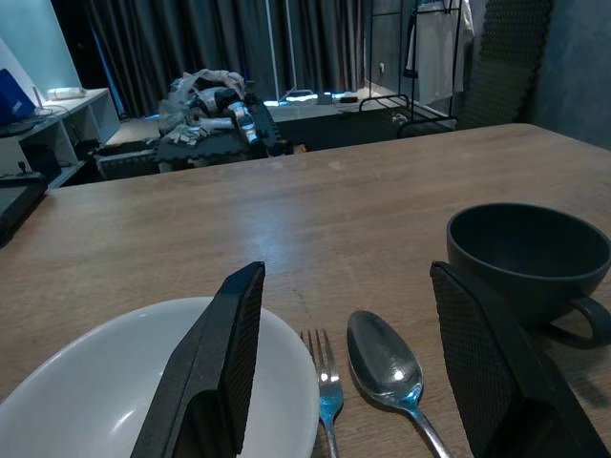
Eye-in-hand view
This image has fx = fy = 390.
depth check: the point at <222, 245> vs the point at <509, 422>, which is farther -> point at <222, 245>
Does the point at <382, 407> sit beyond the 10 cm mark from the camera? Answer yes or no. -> yes
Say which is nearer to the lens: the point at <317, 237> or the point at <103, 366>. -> point at <103, 366>
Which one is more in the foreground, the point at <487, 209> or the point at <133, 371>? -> point at <133, 371>
